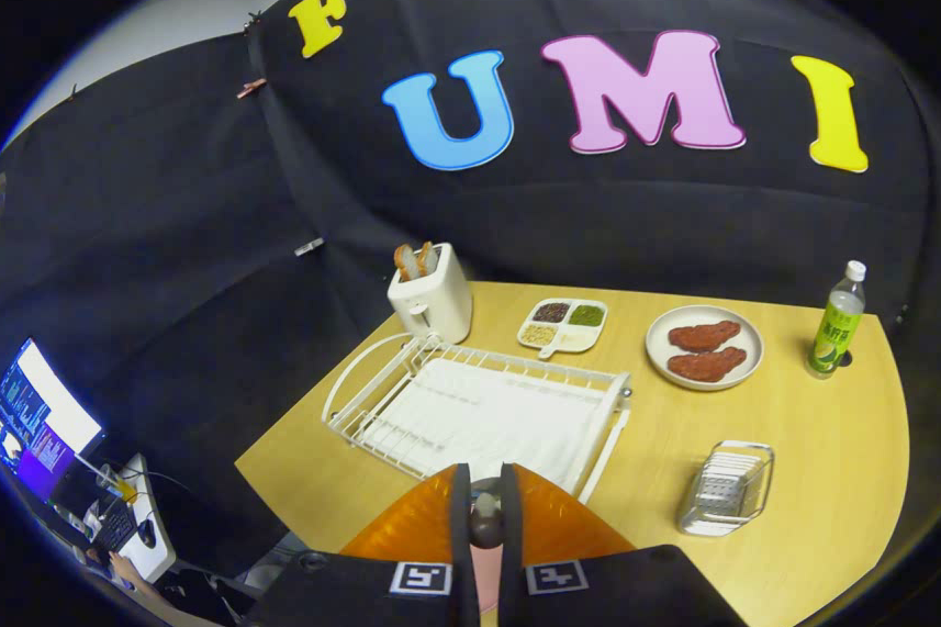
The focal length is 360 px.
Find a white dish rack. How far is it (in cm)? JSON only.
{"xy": [472, 405], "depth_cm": 55.5}
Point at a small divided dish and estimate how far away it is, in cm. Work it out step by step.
Pixel: (555, 328)
Edge pixels: (516, 335), (606, 316)
Size in the image = sqrt((606 - 516)^2 + (335 - 316)^2) = 92 px
Actual size ≈ 17.7 cm
Distance = focal length * actual size / size in the image = 360 * 17.7 / 92 = 69.3 cm
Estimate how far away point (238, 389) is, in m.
0.914
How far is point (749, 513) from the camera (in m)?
0.245
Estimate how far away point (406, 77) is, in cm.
64.1
